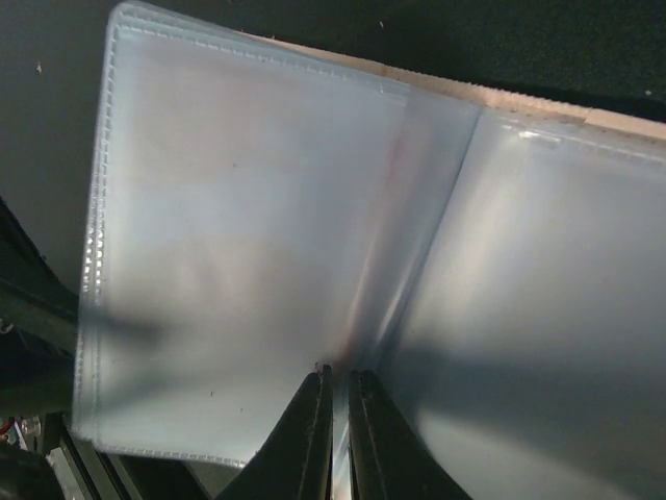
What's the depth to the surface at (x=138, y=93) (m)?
around 0.091 m
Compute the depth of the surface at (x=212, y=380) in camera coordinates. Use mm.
around 104 mm
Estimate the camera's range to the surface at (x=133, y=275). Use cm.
around 9.5 cm
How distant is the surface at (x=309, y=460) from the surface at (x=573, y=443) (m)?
around 0.044 m
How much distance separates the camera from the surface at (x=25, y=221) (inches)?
around 11.1 in
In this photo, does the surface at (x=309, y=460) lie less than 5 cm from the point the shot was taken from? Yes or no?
no
